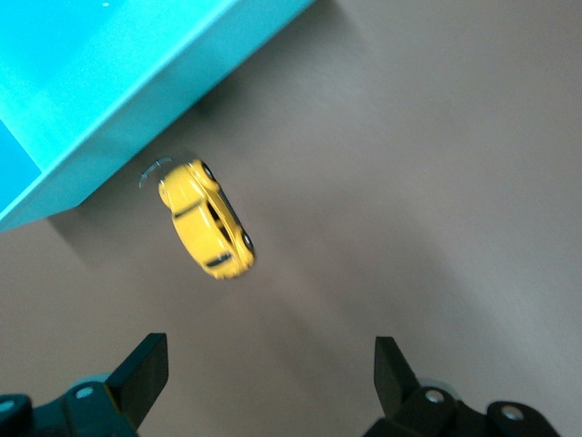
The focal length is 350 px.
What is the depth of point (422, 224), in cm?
29.9
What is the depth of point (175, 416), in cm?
37.2
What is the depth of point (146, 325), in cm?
35.4
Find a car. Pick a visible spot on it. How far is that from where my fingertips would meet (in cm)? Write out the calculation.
Where the fingertips would meet: at (271, 355), depth ≈ 16.4 cm
Car: at (206, 218), depth ≈ 28.6 cm
Ahead = object depth − fingertip depth = 28.6 − 16.4 = 12.2 cm
Right of the fingertips ≈ -6.0 cm
Down from the fingertips ≈ -6.5 cm
Straight-line distance = √(ahead² + right² + down²) = √(12.2² + (-6.0)² + (-6.5)²) = 15.1 cm
